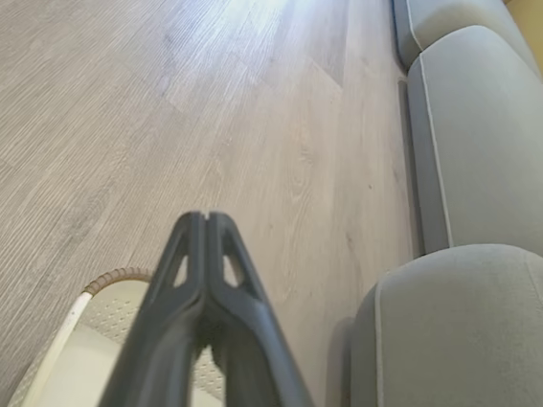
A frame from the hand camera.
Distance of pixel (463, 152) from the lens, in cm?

around 124.7 cm

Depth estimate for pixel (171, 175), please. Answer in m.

around 0.744 m

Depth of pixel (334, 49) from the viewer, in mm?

around 1520 mm

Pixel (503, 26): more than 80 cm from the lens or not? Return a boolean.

true

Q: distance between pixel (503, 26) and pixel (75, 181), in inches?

around 70.9 in

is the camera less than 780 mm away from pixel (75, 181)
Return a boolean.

true

